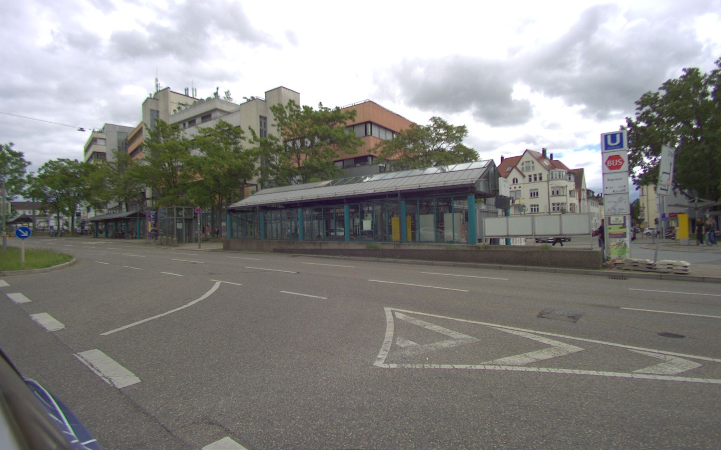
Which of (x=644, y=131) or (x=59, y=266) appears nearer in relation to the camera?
(x=59, y=266)

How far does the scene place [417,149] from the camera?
30.8m

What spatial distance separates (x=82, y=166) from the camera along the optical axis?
6549 centimetres

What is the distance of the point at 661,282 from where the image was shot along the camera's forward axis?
33.5ft

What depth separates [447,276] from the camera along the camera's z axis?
11141mm

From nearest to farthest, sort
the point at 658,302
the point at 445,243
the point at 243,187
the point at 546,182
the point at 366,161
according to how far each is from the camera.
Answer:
1. the point at 658,302
2. the point at 445,243
3. the point at 366,161
4. the point at 243,187
5. the point at 546,182

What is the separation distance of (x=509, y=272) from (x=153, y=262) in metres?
13.3

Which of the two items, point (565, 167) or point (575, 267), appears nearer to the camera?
point (575, 267)

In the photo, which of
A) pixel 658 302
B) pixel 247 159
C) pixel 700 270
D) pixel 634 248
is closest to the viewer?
pixel 658 302

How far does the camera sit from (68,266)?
12390 mm

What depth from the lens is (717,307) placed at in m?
6.83

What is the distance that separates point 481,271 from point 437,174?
7.89m

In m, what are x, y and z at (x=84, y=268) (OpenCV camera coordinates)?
(-8.52, 1.37, 11.81)

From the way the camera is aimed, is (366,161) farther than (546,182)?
No

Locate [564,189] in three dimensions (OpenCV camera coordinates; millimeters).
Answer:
(41370, -6457, 73740)

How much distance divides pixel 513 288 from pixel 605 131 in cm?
843

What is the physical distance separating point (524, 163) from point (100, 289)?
3222 inches

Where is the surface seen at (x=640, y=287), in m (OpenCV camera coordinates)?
(7.12, 1.53, 9.32)

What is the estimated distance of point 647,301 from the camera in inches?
291

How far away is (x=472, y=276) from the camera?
37.1ft

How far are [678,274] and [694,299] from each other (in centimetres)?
444

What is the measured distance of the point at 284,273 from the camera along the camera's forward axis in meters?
11.3

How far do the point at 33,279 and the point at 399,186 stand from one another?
49.5 ft
